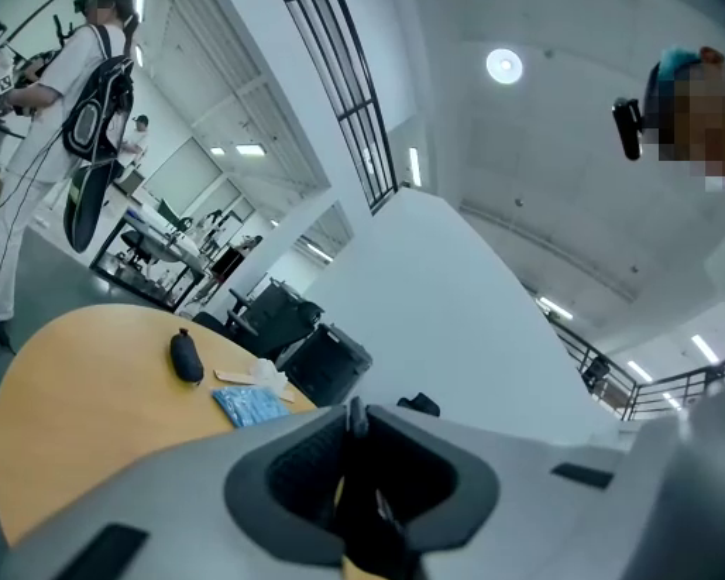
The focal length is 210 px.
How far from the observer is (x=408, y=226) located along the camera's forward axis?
120.57 inches

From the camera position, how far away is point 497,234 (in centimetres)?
573.9

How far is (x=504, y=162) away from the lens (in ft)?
13.51

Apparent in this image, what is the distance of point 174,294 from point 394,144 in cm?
571.8

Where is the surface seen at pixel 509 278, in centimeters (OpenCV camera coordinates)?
(179.3, -15.2, 231.2)

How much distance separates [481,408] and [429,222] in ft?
8.15

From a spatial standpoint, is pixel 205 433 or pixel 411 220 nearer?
pixel 205 433

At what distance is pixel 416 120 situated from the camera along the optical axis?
12.749 feet

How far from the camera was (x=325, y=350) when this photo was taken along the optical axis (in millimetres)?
1740

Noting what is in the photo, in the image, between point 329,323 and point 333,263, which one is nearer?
point 329,323

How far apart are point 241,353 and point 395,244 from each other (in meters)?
2.55

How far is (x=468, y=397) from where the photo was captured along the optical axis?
187.6 cm

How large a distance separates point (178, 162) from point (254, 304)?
5.33 meters

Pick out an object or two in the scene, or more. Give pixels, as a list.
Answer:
- thin dark strip (584, 476)

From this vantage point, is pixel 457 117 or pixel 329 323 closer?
pixel 329 323

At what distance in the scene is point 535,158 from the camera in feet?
11.41

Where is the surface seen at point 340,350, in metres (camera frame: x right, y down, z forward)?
(-0.180, 0.502, 1.704)

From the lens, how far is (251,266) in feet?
7.47
